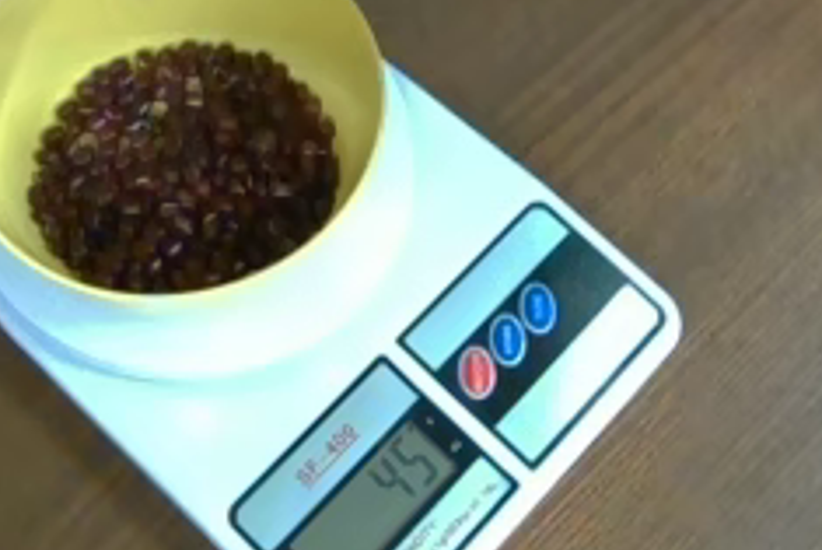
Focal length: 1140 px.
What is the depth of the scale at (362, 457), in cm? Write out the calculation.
Real size: about 15.1 cm
Edges: (141, 466), (475, 131)
Apparent size = sqrt((475 - 141)^2 + (466 - 131)^2) = 473 px
Depth = focal length * real size / apparent size = 1140 * 15.1 / 473 = 36.4 cm
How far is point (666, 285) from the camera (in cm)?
37.4
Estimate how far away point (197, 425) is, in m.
0.335
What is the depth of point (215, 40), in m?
0.363
